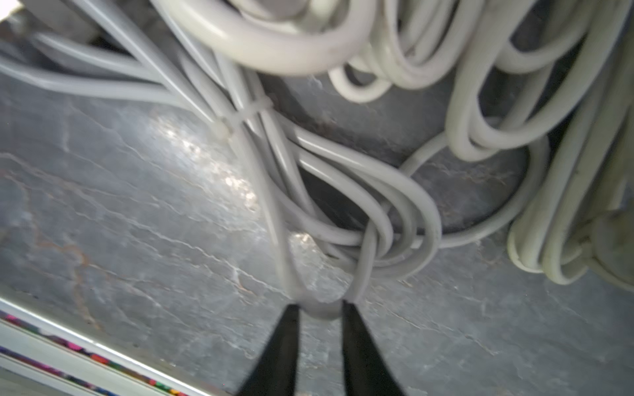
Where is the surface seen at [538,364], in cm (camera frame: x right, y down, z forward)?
(17.3, 12.5, 17.3)

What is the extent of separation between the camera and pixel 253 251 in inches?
5.02

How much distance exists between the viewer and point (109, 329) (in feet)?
0.465

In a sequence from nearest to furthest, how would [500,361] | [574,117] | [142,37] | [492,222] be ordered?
[142,37] → [574,117] → [492,222] → [500,361]

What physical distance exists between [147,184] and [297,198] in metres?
0.077

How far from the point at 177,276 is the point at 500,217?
0.188 m

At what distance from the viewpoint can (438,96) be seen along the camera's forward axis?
0.339 feet

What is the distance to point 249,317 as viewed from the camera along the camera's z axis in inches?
5.62

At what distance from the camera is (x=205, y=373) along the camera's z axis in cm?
15.9

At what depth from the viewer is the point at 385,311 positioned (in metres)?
0.147

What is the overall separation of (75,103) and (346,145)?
0.402 ft

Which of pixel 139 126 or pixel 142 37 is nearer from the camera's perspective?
pixel 142 37

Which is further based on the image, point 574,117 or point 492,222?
point 492,222

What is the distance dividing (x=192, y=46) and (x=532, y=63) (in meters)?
0.127

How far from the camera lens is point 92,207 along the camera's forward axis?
114mm

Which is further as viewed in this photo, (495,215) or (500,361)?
(500,361)

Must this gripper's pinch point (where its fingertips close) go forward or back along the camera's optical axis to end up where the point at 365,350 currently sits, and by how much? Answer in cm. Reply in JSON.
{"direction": "back", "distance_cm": 2.5}

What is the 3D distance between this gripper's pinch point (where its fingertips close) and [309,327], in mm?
62

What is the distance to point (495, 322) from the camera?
0.511ft

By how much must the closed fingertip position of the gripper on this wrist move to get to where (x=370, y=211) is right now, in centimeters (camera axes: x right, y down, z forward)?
(2.5, -4.3, 1.1)

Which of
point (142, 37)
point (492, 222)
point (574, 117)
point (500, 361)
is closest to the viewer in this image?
point (142, 37)

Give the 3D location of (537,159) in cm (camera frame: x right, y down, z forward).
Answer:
(11.2, -1.6, 11.3)

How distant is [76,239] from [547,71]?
0.237m

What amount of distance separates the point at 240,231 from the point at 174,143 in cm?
5.2

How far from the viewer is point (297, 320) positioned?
3.06 inches

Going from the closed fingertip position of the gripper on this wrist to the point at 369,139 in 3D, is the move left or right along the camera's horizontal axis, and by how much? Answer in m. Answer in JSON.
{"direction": "right", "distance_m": 0.025}

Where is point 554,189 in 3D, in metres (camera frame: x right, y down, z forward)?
(0.112, -0.002, 0.105)
